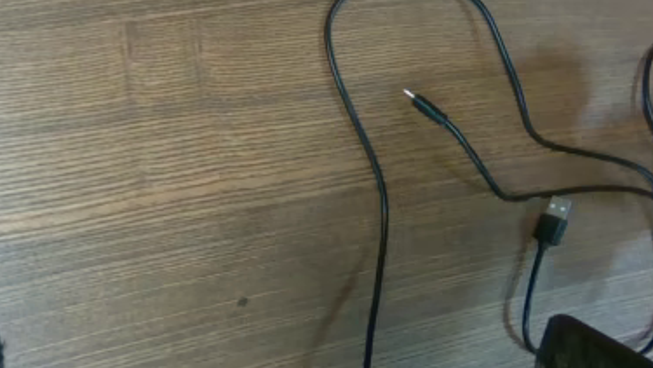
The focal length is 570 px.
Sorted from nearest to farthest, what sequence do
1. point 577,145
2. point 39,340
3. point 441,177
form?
point 39,340 → point 441,177 → point 577,145

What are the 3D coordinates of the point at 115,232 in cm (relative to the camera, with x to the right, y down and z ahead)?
(-10.5, 2.4, 27.4)

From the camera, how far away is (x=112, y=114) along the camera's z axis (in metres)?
0.273

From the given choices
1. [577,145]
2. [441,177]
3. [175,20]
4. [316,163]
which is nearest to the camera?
[175,20]

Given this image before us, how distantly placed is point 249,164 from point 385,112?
85 mm

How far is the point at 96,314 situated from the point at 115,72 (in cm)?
12.0

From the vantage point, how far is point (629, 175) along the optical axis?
0.384m

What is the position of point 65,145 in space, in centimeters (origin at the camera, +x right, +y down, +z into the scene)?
(-12.8, -1.9, 26.6)

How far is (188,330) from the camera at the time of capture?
0.286m

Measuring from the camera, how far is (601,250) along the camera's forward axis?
0.376 meters

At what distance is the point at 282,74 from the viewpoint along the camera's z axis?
0.304 meters

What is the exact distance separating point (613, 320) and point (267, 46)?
276 mm

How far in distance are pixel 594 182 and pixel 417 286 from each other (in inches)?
5.52

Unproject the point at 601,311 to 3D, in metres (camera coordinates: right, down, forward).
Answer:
(0.170, 0.078, 0.375)

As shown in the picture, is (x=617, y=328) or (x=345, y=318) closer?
(x=345, y=318)

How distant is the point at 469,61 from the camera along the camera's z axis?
0.344 m

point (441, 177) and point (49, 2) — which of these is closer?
point (49, 2)

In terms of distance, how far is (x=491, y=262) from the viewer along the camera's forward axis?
1.141ft

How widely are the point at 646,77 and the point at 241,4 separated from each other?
277mm

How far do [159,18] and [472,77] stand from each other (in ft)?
0.612

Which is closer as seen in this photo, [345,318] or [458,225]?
[345,318]

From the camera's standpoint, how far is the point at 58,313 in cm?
26.5

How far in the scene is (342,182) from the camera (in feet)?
1.034
